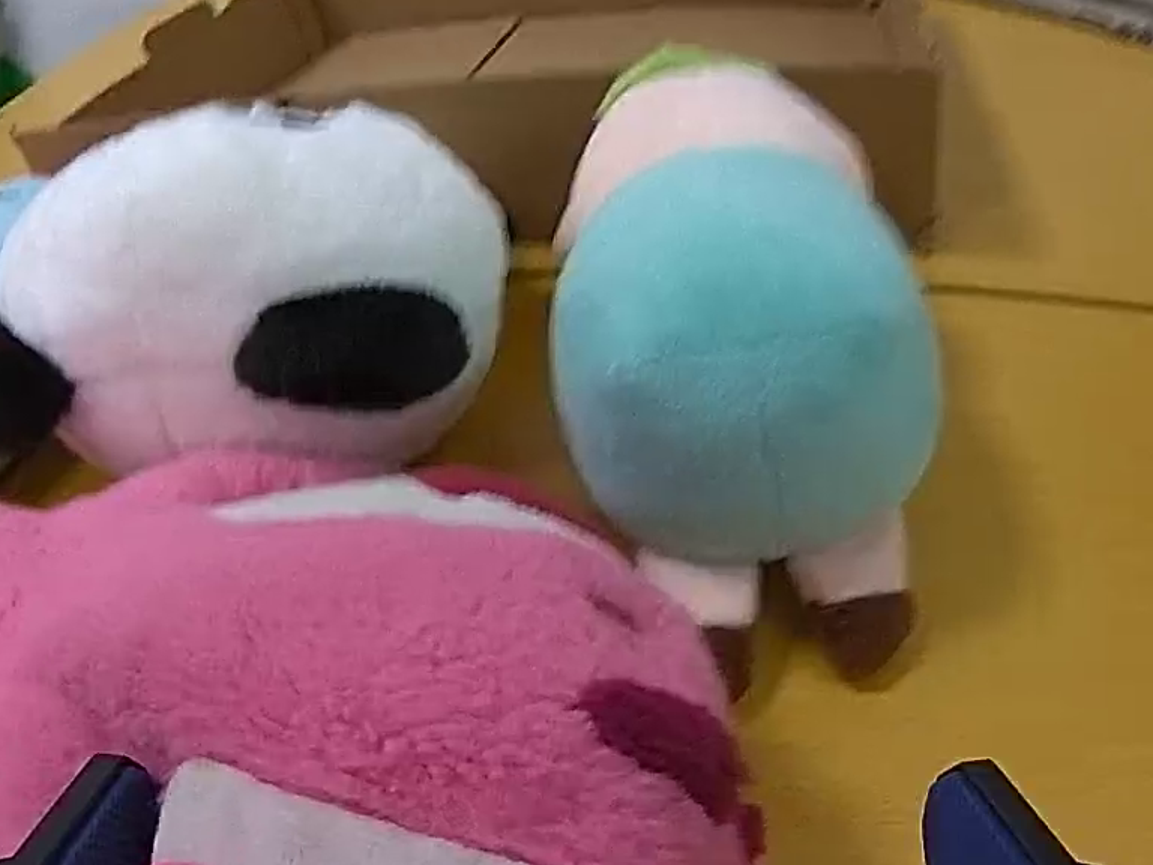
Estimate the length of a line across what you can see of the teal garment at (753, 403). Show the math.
Real span ≈ 10.2 cm
Opposite edges: (691, 154), (792, 555)
Apparent span = √((792 - 691)² + (555 - 154)²) = 414 px
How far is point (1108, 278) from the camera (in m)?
0.326
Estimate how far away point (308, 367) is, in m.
0.212
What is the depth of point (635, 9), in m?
0.590
